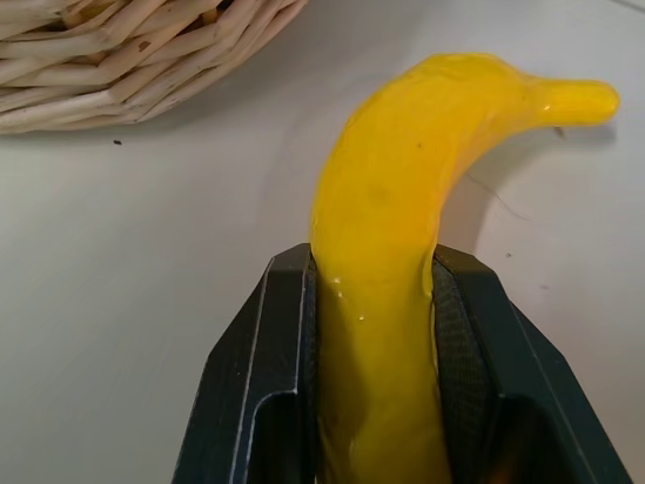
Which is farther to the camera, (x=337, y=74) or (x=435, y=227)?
(x=337, y=74)

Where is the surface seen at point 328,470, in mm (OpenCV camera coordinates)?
(1, 34, 68)

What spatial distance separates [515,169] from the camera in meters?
0.127

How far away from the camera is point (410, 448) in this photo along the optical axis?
2.63 inches

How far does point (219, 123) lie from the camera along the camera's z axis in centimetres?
13.2

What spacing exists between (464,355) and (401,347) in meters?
0.011

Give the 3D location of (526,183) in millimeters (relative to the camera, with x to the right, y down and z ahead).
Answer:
(55, -16, 125)

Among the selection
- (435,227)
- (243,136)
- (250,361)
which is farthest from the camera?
(243,136)

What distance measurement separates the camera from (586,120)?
0.418 feet

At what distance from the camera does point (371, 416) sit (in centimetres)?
6.8

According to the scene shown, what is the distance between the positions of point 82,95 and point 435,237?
0.296 feet

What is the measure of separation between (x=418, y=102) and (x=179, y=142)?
0.223ft

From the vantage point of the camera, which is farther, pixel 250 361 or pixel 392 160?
pixel 392 160

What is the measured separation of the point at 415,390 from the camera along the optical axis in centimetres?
7.0

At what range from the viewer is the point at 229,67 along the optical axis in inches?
5.11

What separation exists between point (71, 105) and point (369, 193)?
79 millimetres

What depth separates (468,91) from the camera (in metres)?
0.100

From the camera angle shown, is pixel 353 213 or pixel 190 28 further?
pixel 190 28

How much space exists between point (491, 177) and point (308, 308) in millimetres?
80

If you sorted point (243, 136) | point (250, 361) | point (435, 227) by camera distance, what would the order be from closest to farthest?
1. point (250, 361)
2. point (435, 227)
3. point (243, 136)

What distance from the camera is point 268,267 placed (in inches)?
2.98

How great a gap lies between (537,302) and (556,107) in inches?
2.02

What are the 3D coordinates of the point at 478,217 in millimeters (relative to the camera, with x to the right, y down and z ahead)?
(40, -6, 118)
